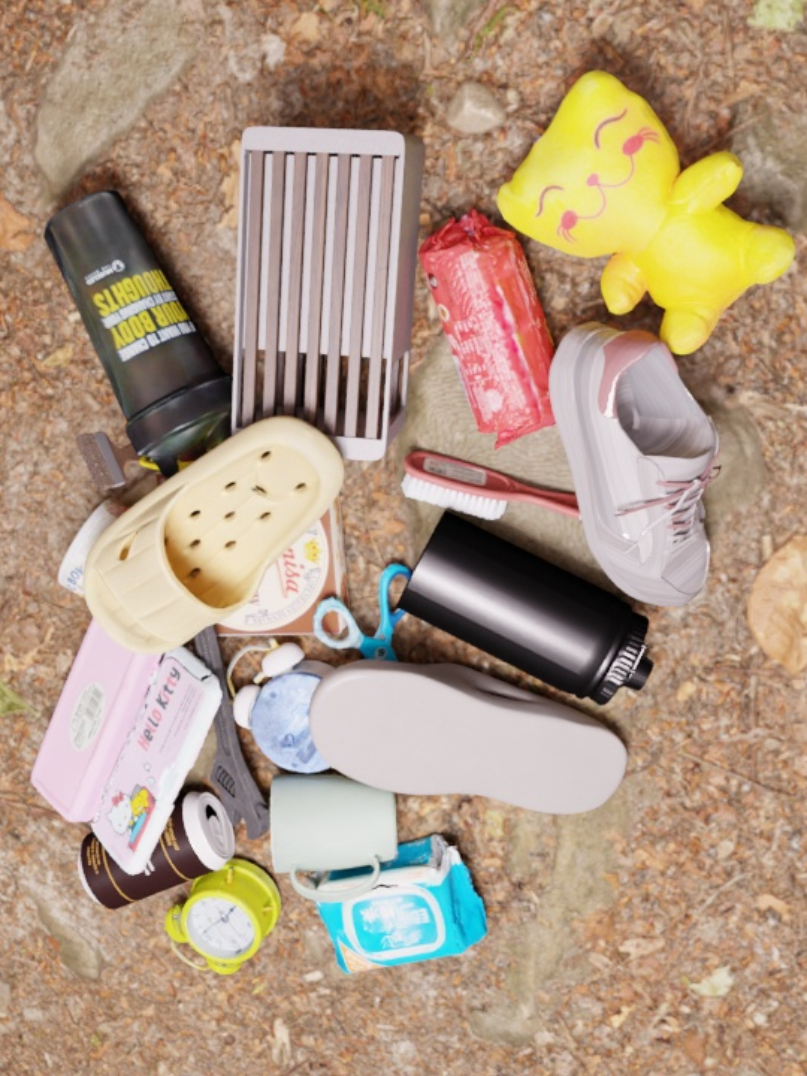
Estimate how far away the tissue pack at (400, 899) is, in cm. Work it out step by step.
Edge pixels: (327, 930), (474, 886)
True size parallel to the image plane: about 13.2 cm
Apparent size = sqrt((474 - 327)^2 + (930 - 886)^2) = 153 px
Focal length: about 1370 px
Distance from the camera = focal length * true size / apparent size = 1370 * 13.2 / 153 = 118.2 cm
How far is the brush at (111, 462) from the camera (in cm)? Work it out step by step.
Edge pixels: (96, 431), (122, 489)
True size parallel to the image plane: about 5.0 cm
Apparent size = sqrt((122 - 96)^2 + (489 - 431)^2) = 64 px
Distance from the camera = focal length * true size / apparent size = 1370 * 5.0 / 64 = 107.0 cm
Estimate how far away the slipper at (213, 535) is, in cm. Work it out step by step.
Edge pixels: (96, 624), (335, 444)
True size parallel to the image plane: about 22.2 cm
Apparent size = sqrt((335 - 96)^2 + (624 - 444)^2) = 299 px
Distance from the camera = focal length * true size / apparent size = 1370 * 22.2 / 299 = 101.7 cm
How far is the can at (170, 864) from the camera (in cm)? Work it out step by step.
Edge pixels: (83, 887), (230, 820)
True size parallel to the image plane: about 14.3 cm
Apparent size = sqrt((230 - 83)^2 + (887 - 820)^2) = 162 px
Distance from the camera = focal length * true size / apparent size = 1370 * 14.3 / 162 = 120.9 cm
